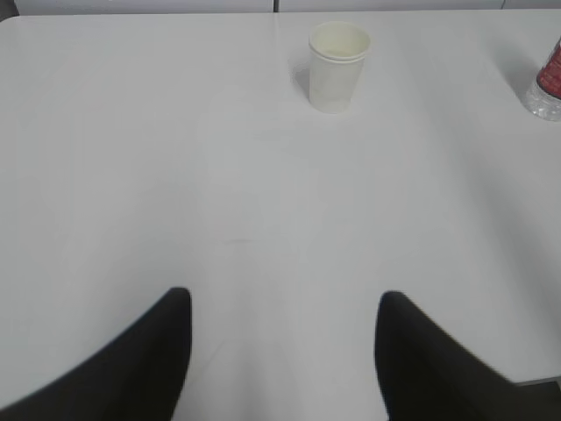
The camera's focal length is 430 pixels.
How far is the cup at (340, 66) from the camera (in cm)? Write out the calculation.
Real size ≈ 10.2 cm
Edges: (340, 22), (340, 111)
Apparent size = 111 − 22 = 89 px
Depth = focal length × real size / apparent size = 430 × 10.2 / 89 = 49.3 cm
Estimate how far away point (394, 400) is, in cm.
10.5
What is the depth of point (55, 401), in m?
0.068
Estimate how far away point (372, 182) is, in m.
0.460
